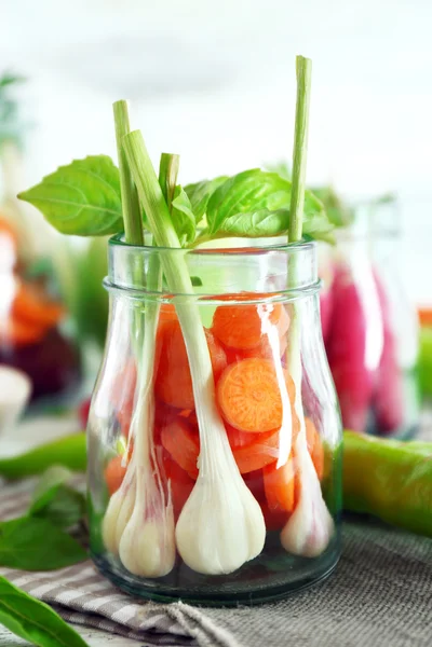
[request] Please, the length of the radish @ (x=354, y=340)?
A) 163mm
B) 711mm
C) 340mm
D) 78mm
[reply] D) 78mm
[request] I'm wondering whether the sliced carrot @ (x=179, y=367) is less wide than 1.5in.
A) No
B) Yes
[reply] B) Yes
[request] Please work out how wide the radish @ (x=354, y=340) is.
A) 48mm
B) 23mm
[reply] B) 23mm
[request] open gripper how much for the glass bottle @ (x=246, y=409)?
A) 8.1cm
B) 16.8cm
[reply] A) 8.1cm
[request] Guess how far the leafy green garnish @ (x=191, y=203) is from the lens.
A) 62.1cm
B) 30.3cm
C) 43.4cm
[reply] C) 43.4cm
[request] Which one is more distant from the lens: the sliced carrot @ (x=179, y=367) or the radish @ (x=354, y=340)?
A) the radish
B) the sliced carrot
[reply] A) the radish
